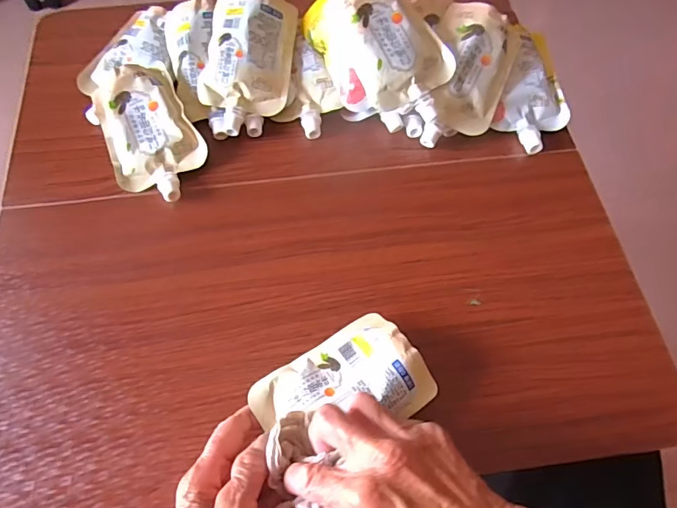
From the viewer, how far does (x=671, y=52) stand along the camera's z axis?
1.685 meters

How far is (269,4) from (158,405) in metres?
0.404

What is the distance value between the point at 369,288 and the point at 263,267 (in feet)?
0.318

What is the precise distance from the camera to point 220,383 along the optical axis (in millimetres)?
368

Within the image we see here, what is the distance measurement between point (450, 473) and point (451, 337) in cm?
14.6

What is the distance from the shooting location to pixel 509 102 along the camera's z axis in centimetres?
49.8

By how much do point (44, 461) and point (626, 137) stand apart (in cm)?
215.3

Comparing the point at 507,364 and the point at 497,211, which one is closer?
the point at 507,364

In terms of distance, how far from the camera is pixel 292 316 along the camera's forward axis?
0.391 meters

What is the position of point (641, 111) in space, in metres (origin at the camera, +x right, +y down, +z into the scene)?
(1.145, -0.539, 1.826)

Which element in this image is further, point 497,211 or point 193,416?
point 497,211

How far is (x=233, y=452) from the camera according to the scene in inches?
12.22

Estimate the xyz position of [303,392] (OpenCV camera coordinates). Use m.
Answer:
(-0.027, 0.104, 0.341)

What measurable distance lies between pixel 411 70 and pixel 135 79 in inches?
10.90

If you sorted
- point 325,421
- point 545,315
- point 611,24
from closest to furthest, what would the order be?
point 325,421, point 545,315, point 611,24

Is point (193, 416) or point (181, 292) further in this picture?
point (181, 292)

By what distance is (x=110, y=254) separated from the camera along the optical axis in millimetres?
426

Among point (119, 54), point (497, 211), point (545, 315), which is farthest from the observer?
point (119, 54)

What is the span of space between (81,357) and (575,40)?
2052 millimetres

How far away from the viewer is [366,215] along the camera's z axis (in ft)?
1.458

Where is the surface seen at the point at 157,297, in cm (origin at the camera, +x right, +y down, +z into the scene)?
(-16.4, 4.0, 40.9)

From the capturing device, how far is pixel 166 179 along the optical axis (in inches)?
17.28

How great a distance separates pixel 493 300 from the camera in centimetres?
41.2
